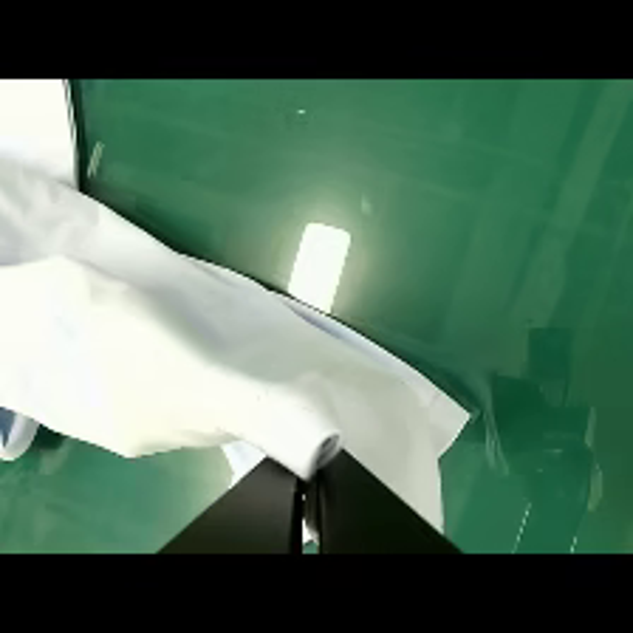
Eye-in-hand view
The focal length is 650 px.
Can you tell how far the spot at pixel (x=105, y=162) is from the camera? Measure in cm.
It's 42.2 cm away.
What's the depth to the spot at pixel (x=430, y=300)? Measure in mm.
I'd say 352 mm.
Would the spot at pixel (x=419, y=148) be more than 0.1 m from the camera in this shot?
yes
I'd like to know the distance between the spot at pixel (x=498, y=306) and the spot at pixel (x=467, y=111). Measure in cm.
Roughly 10.5 cm in a straight line.
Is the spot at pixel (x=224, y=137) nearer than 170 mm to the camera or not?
no
